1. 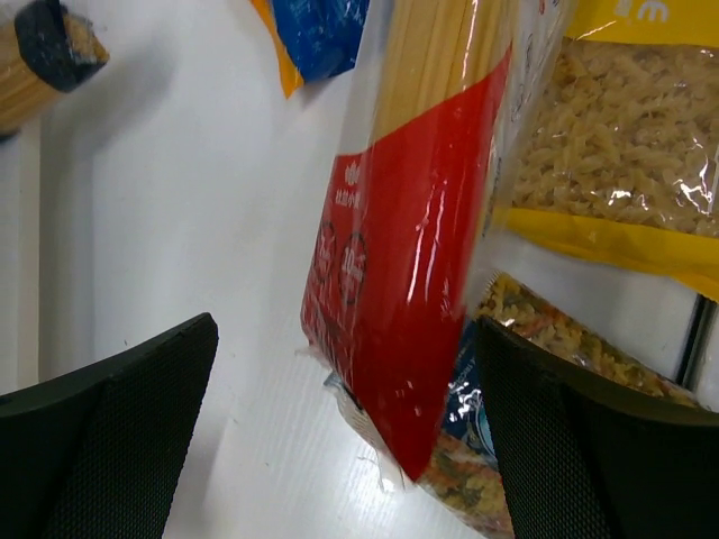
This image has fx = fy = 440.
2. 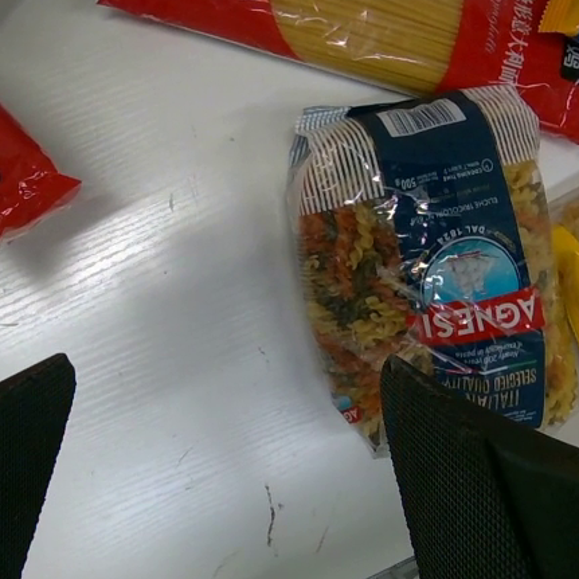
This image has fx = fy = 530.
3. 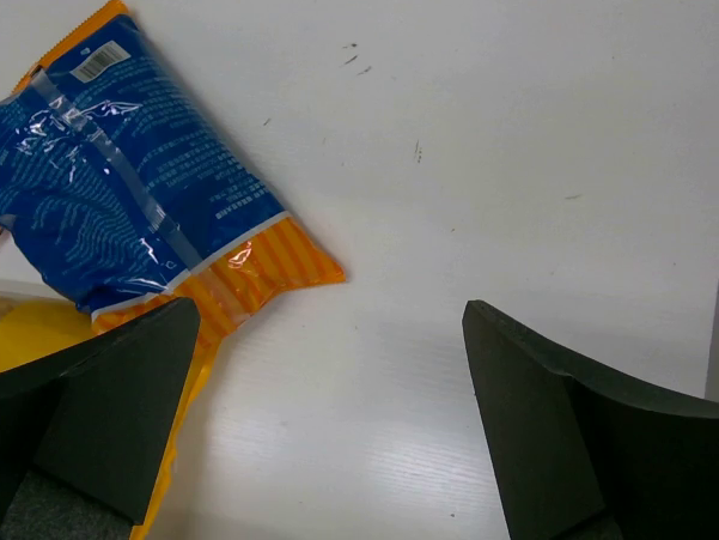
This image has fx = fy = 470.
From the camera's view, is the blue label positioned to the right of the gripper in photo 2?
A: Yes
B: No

A

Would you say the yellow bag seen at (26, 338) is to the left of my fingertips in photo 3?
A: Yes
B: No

A

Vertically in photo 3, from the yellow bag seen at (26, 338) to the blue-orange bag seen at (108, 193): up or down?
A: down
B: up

B

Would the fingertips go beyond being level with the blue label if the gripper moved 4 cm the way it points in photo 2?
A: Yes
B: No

B

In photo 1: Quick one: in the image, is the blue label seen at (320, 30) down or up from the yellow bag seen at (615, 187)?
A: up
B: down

A

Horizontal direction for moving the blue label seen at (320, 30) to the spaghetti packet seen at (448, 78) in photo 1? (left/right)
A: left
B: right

B

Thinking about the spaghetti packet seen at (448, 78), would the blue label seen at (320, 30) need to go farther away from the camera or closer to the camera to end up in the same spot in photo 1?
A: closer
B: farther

A

